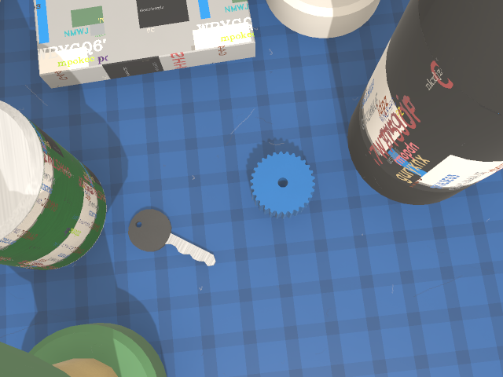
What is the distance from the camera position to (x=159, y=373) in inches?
11.69

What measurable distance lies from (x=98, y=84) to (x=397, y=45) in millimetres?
213

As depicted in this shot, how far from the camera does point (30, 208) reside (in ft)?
0.757

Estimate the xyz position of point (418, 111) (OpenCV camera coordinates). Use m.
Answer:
(0.071, -0.033, 0.224)

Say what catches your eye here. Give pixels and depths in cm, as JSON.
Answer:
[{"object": "key", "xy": [162, 236], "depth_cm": 33.1}]

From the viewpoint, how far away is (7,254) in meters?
0.251

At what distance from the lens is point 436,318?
0.322 meters

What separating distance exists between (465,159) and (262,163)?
0.415 feet

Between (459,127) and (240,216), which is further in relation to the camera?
(240,216)

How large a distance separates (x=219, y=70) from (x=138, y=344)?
185 mm

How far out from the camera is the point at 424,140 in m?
0.238

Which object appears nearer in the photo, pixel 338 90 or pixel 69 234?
pixel 69 234

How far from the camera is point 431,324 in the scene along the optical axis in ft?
1.054

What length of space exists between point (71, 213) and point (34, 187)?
4.6 cm

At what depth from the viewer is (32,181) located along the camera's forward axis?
23.1cm

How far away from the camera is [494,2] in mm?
149

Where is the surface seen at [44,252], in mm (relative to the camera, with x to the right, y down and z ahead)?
(-110, 34, 277)

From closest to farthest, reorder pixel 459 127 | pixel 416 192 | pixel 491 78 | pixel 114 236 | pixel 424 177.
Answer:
pixel 491 78
pixel 459 127
pixel 424 177
pixel 416 192
pixel 114 236
